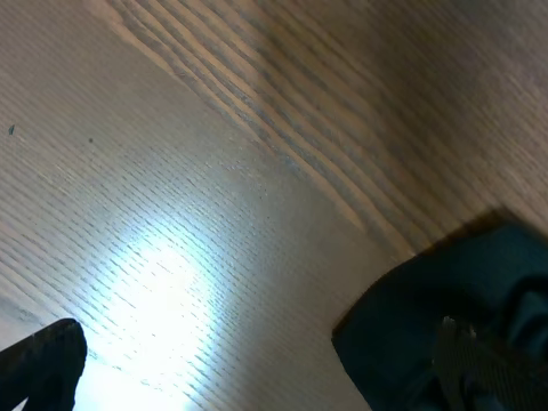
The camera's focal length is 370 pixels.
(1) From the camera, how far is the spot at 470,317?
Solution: 265 mm
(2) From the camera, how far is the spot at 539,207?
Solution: 259 mm
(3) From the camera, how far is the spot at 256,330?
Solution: 265 mm
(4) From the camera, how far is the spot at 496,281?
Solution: 260 mm
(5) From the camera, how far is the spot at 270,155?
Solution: 242 mm
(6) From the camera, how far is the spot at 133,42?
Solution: 225 mm
